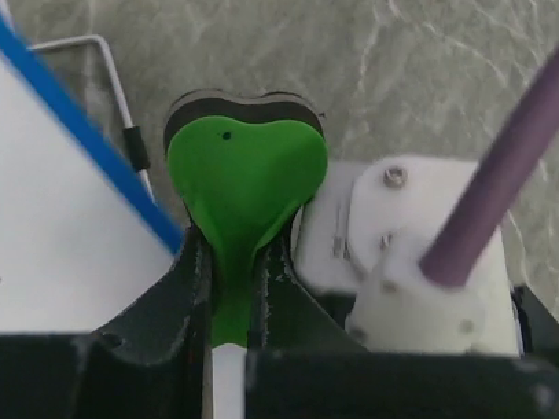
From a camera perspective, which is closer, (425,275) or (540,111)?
(540,111)

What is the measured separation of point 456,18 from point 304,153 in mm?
331

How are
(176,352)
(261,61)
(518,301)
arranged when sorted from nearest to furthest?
(176,352)
(518,301)
(261,61)

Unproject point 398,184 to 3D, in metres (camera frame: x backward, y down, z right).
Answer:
(-0.120, -0.006, 0.026)

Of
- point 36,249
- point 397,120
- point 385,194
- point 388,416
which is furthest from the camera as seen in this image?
point 397,120

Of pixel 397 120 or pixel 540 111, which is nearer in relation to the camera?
pixel 540 111

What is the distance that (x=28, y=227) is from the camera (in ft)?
0.915

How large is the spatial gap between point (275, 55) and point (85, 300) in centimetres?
19.1

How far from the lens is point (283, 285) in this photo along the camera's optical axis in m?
0.101

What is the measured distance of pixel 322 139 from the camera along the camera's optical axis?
12.0cm

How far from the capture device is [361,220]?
0.379ft

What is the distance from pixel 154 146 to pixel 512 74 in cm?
28.1

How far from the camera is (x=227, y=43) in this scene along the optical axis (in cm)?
33.7

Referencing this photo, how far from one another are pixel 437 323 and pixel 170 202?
250 mm

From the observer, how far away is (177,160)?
0.385ft

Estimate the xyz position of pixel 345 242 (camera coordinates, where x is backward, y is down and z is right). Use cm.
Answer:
(-11.3, 0.7, 1.4)

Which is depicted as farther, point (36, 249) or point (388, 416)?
point (36, 249)

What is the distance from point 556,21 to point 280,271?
1.390 feet

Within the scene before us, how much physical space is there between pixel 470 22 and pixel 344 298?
0.360 meters

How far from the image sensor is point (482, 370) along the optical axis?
33 mm

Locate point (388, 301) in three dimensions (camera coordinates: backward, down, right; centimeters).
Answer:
(-9.9, 1.7, 2.0)

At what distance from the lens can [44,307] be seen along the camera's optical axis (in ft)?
0.951

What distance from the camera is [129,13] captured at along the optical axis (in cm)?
31.6
